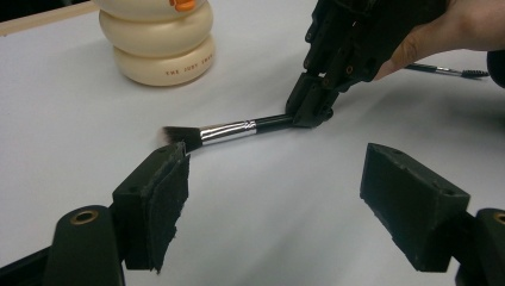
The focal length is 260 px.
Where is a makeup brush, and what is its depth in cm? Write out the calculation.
Position in the image: (197, 137)
Edges: (163, 140), (287, 128)
Size in the image = sqrt((287 - 163)**2 + (140 - 128)**2) = 125 px
True size ~ 10.5 cm
Distance = focal length * true size / size in the image = 260 * 10.5 / 125 = 21.8 cm
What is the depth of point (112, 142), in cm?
21.2
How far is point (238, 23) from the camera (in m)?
0.35
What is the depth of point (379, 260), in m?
0.16
